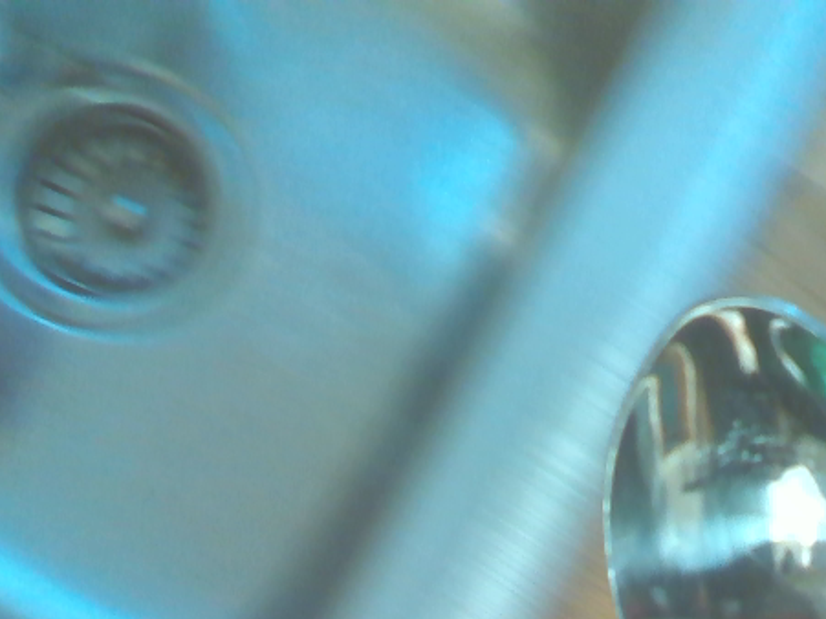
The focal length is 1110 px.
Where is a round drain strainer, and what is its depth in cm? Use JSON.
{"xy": [114, 193], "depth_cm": 48.5}
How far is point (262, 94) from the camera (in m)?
0.486
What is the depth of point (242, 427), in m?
0.482
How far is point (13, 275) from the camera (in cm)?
48.1
